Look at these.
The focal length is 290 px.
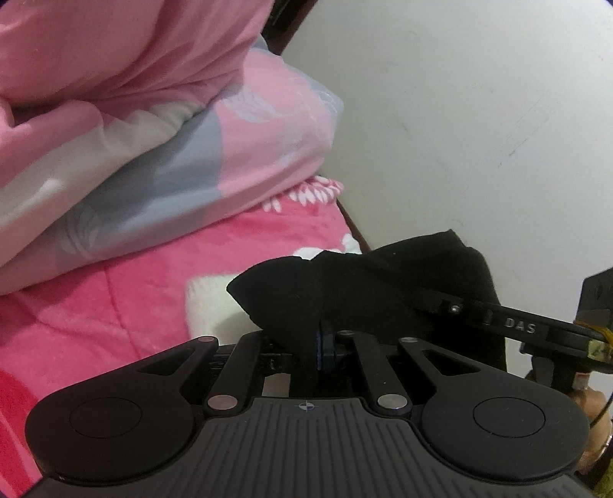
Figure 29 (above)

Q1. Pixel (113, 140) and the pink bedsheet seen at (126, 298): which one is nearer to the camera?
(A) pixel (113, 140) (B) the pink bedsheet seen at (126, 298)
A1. A

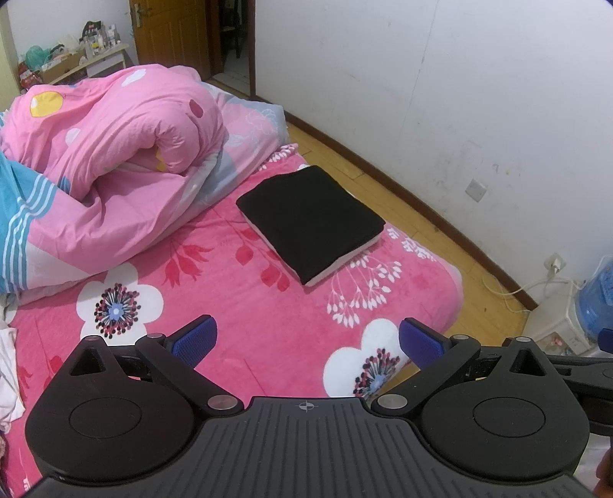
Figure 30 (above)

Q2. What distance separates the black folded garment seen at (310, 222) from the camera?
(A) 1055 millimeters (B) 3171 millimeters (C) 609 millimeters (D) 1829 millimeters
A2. C

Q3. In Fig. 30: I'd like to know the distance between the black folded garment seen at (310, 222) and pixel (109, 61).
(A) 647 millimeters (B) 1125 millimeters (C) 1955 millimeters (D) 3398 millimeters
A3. C

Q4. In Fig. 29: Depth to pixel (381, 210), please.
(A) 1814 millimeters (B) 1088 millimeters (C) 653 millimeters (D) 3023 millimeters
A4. B

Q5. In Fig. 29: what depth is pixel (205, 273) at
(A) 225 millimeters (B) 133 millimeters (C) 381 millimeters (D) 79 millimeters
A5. A

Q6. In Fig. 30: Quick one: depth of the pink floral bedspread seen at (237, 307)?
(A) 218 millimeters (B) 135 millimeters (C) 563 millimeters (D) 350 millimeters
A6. C

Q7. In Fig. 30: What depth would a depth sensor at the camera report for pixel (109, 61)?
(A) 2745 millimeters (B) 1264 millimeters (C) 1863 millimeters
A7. B

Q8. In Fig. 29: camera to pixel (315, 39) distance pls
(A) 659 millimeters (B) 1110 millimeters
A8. B

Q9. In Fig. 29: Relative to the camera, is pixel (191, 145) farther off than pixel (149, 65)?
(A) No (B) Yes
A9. B

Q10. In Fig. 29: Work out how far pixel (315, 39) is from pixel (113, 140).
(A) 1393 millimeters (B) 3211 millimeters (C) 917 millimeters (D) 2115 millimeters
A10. A

